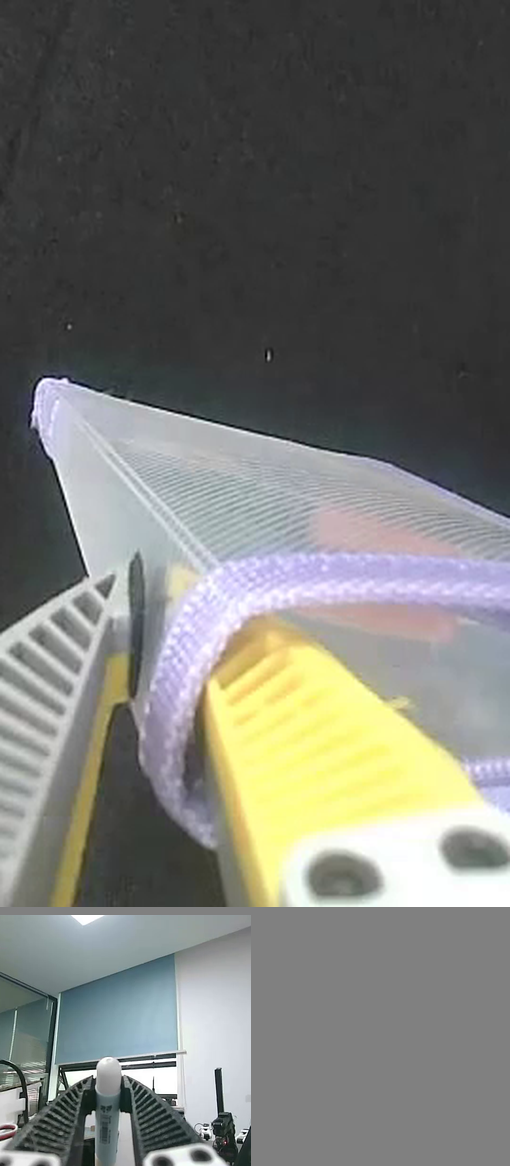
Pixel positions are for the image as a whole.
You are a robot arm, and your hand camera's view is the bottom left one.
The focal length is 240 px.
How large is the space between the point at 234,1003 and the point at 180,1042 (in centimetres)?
56.4

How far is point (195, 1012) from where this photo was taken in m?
2.21

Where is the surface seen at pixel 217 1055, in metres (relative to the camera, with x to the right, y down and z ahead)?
(0.770, 0.126, 2.016)

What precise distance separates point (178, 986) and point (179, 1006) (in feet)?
0.68

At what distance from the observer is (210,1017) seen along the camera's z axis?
2.11m

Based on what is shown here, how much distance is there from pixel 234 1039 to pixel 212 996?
0.44m

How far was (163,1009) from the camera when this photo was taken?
8.000 ft

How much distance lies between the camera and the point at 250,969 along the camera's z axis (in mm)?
1965

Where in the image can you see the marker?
(107,1112)

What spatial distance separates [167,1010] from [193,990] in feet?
1.03

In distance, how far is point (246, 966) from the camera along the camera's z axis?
1.99 m

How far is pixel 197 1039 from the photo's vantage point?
2.15m

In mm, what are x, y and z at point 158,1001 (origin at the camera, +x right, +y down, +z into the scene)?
(343, -403, 2482)

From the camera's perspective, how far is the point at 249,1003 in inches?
76.22

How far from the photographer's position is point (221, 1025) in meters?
2.04
